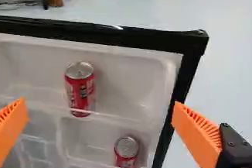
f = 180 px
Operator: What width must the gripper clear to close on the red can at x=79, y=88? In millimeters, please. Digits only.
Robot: 52
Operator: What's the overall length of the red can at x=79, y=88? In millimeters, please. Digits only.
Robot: 111
